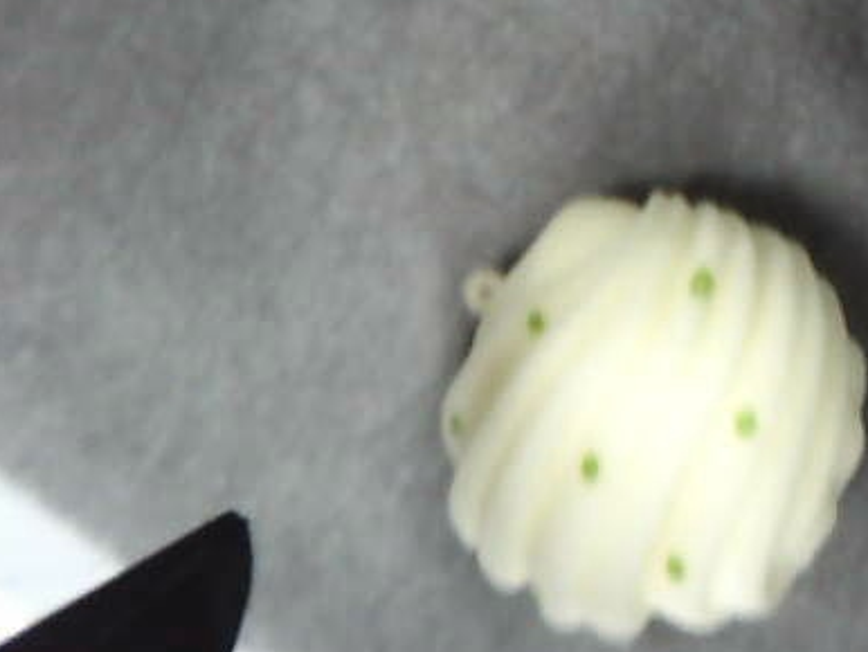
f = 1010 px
ridged bun position in the image: (657, 417)
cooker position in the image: not in the image
